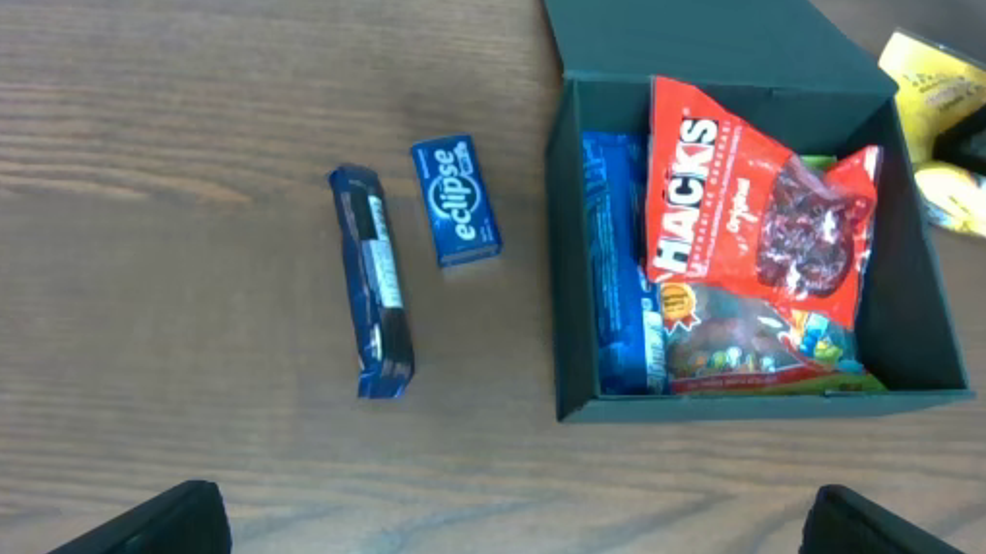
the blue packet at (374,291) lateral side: Left.
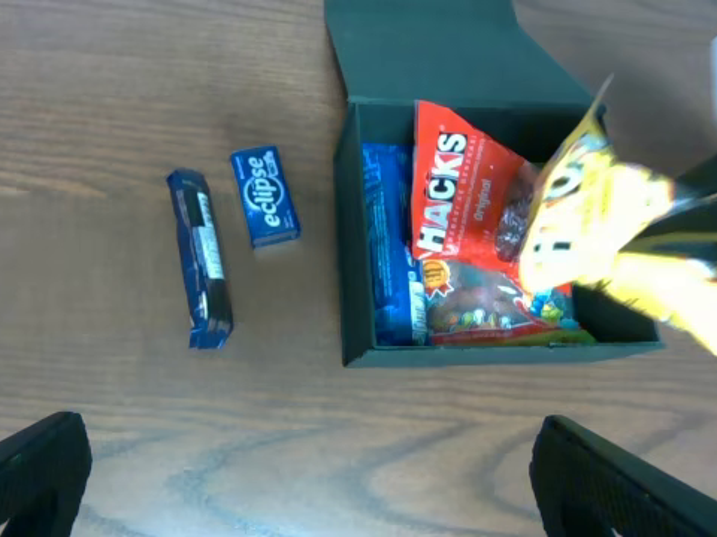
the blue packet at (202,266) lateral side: Left.
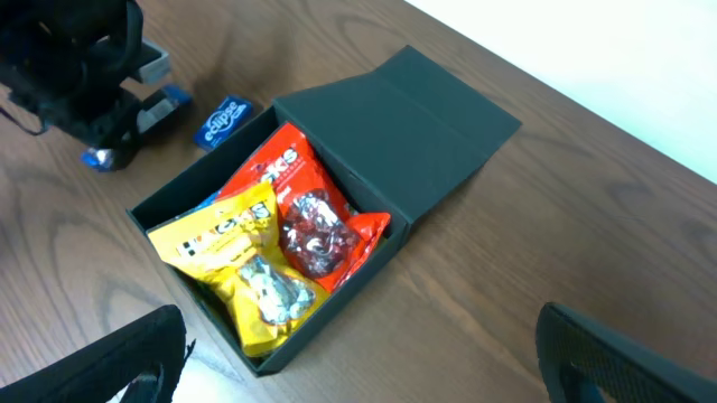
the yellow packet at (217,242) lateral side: Left.
